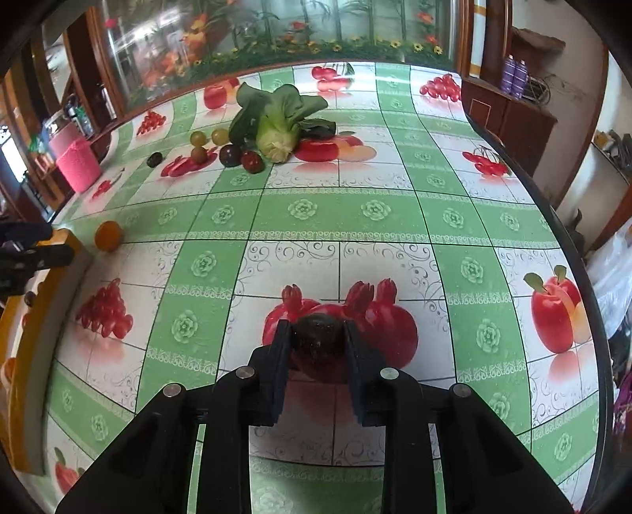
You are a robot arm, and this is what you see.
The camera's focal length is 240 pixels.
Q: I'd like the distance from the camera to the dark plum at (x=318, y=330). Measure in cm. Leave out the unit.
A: 10.9
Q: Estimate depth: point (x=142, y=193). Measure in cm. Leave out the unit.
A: 24.2
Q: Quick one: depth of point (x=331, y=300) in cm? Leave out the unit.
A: 14.4
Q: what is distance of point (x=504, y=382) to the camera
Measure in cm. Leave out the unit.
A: 9.9
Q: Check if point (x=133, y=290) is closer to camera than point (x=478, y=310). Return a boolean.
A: False
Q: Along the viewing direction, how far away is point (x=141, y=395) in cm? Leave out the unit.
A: 11.0
